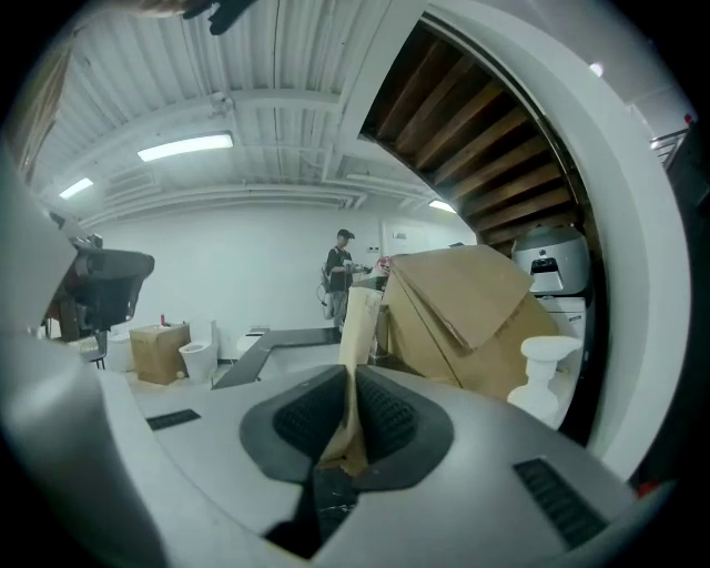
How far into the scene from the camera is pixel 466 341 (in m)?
0.24

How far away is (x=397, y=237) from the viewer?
3.17 m

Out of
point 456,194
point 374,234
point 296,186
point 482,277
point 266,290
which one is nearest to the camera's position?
point 482,277

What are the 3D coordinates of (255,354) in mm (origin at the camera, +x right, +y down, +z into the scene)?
(-356, 261, 534)

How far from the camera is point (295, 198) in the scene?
254.7 centimetres

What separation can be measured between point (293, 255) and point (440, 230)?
3206 millimetres

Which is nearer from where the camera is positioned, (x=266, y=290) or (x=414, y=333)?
(x=414, y=333)

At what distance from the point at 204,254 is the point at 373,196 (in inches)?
127.89

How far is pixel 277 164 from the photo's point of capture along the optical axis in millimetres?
2064

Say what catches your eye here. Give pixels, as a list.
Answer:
- packet (358, 328)

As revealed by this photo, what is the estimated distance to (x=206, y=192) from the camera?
187.6 cm

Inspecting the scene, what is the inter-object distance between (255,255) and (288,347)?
2355 millimetres

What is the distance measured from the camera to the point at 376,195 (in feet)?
10.30

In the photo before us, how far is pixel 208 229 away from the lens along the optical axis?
2262mm

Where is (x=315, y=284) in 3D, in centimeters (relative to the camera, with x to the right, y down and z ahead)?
(-62.3, 2.8, 270.3)

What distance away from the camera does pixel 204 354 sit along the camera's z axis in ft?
5.50

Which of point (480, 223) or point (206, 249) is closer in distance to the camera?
point (480, 223)

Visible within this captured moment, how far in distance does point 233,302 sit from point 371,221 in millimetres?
2773
